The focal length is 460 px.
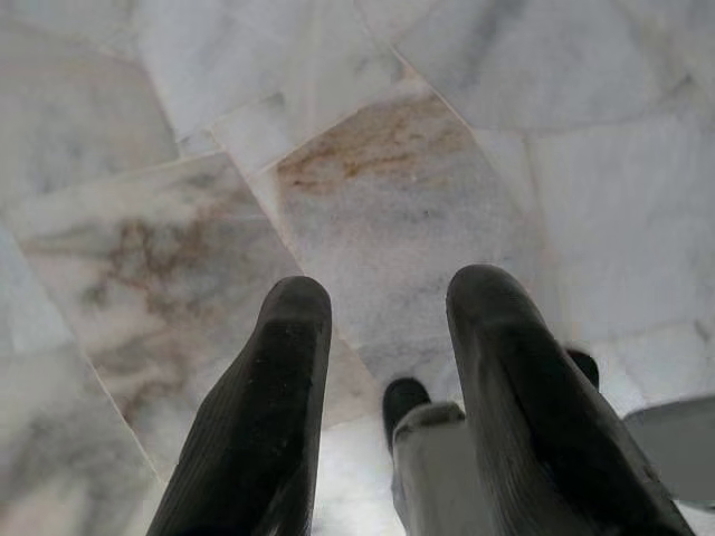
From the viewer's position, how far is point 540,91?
0.672 m

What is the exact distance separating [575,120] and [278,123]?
44.1 cm

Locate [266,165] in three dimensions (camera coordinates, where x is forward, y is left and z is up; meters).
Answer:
(0.647, 0.136, 0.145)

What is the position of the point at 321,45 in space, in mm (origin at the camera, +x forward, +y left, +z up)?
(663, 59, 327)

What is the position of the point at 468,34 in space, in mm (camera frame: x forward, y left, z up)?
(674, -161, 349)

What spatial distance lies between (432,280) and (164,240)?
0.383m

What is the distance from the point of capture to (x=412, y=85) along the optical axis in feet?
2.178

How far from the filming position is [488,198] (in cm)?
65.5

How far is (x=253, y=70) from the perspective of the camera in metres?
0.658

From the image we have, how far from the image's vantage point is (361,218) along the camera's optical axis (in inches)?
25.38

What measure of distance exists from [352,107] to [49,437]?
621 mm

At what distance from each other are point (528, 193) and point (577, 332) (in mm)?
212

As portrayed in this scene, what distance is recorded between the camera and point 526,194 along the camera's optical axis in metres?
0.659

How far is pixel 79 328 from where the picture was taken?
0.622 m

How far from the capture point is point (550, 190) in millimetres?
661

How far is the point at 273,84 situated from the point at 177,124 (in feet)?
0.493

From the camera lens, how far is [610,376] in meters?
0.645

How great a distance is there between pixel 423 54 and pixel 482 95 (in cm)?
10.6
